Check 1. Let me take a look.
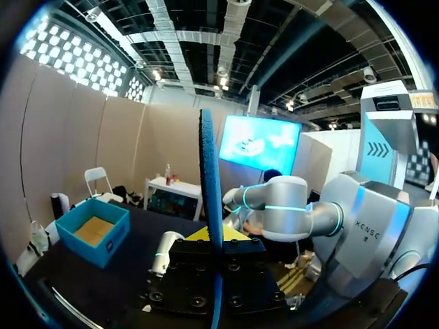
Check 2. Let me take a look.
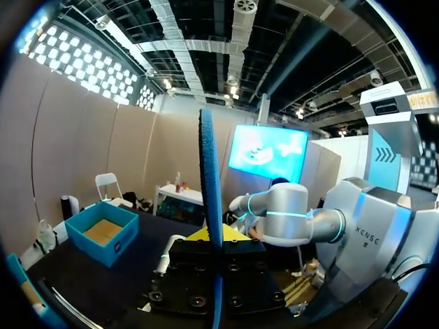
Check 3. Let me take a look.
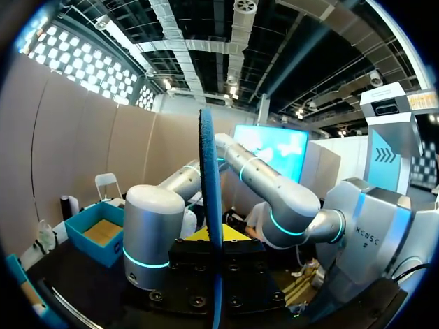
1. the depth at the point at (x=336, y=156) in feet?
7.4 feet
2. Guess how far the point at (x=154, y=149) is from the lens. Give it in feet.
8.5 feet
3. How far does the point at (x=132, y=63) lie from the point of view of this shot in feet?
14.1 feet
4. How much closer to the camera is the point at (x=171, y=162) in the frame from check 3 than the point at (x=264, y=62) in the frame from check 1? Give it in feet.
5.4 feet
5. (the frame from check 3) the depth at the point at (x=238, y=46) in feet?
10.2 feet
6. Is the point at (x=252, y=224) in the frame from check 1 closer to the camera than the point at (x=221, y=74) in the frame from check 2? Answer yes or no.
Yes
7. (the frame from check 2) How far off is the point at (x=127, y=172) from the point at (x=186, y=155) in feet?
3.9 feet
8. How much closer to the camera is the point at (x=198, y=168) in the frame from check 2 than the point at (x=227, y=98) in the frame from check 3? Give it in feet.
14.0 feet
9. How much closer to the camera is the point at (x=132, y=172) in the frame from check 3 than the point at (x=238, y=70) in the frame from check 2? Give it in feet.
5.8 feet
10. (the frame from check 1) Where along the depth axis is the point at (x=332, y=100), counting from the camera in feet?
14.0 feet
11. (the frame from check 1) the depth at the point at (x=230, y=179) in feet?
7.4 feet
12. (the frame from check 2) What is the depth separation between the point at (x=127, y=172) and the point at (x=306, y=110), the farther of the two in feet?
11.0 feet
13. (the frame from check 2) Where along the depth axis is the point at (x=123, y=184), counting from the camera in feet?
7.5 feet
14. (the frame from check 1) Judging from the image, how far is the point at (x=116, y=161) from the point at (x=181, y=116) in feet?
4.6 feet
